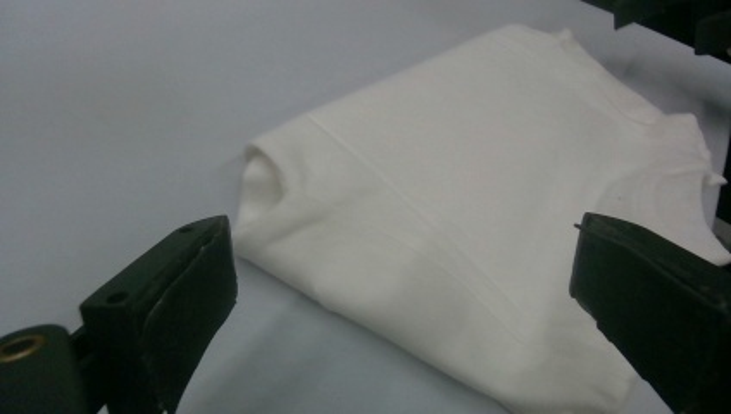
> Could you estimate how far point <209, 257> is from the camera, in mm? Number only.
79
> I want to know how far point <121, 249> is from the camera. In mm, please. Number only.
134
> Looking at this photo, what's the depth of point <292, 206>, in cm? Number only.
15.8
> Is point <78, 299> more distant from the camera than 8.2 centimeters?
yes
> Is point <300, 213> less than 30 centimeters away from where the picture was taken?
yes
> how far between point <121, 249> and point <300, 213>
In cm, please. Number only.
6.6
